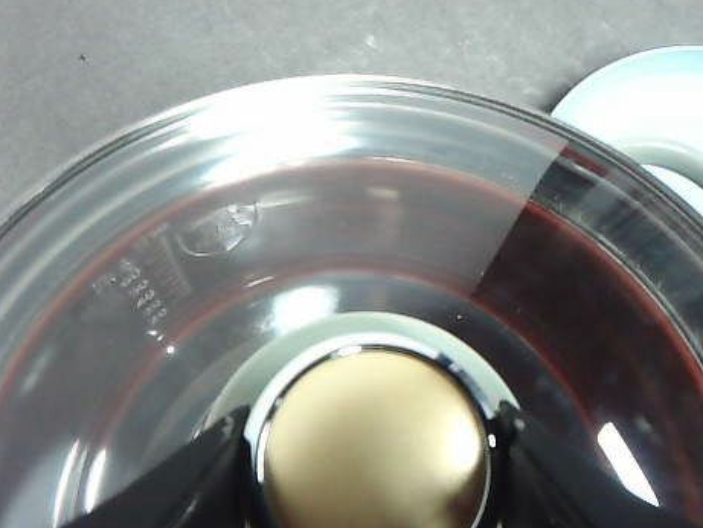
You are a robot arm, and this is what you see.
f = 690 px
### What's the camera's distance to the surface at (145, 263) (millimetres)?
215mm.

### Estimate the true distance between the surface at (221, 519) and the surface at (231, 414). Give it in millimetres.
23mm.

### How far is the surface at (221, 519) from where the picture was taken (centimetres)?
10.3cm.

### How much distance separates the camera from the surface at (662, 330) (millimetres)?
204mm.

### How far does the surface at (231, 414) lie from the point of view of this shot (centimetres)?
12.3cm.

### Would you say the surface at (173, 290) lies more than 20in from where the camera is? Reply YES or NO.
NO.

